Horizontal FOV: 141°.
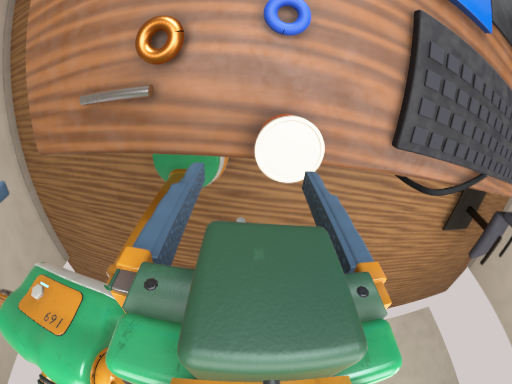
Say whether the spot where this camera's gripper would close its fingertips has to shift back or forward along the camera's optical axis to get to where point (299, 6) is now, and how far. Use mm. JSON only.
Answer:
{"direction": "forward", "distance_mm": 56}

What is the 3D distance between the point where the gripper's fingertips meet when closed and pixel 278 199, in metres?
1.168

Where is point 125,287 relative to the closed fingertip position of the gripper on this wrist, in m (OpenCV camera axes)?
(-0.045, 0.047, -0.110)

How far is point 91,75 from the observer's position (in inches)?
10.90

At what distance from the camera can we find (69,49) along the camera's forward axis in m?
0.235

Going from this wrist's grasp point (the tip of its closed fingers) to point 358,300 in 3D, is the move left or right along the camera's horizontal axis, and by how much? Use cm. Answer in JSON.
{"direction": "right", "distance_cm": 3.3}

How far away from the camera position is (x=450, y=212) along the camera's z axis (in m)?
1.433

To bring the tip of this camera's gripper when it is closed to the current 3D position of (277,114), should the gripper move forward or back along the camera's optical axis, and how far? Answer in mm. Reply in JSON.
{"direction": "forward", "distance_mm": 172}

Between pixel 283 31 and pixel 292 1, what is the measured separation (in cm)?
5.5

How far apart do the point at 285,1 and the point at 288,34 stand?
58mm

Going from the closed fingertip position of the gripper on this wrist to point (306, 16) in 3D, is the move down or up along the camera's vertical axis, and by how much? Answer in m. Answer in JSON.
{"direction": "up", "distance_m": 0.254}

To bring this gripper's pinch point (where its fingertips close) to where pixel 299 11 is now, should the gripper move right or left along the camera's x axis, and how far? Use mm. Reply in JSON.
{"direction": "right", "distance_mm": 68}

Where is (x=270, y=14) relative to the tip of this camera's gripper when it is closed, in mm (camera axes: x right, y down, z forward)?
(23, -253, 65)

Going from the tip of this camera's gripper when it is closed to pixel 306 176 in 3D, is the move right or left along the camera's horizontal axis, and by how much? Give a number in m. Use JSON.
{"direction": "right", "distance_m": 0.041}

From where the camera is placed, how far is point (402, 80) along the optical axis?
0.291 m

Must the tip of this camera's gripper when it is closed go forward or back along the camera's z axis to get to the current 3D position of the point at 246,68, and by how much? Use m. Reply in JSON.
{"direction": "forward", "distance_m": 0.130}

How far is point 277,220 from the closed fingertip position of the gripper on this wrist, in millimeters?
1275

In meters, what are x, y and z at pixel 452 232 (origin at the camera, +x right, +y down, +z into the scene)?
(2.235, 0.461, 1.592)

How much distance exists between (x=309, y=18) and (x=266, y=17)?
0.218ft

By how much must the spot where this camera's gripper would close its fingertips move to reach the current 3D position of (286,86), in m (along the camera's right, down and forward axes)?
(0.052, -0.162, 0.146)
